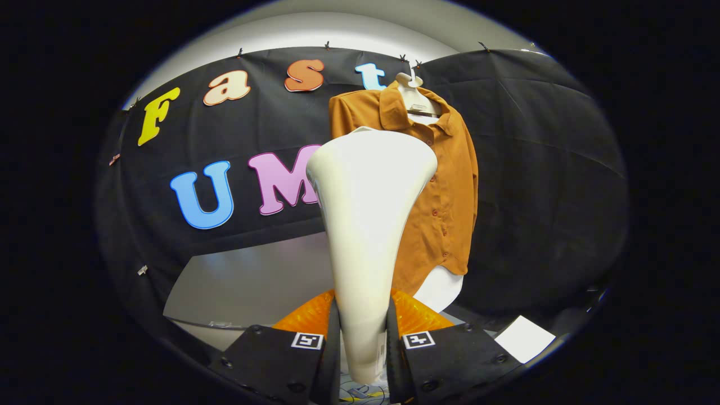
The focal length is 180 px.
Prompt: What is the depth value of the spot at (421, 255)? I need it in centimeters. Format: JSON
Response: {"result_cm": 43.3}

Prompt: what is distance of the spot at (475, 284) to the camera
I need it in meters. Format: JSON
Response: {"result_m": 0.879}

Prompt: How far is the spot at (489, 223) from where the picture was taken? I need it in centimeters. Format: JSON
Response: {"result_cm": 80.1}

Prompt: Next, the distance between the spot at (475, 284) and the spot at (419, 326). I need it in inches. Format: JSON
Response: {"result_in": 44.2}

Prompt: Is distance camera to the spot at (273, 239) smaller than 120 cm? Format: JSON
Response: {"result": true}

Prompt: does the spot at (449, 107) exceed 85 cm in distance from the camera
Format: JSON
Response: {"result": false}

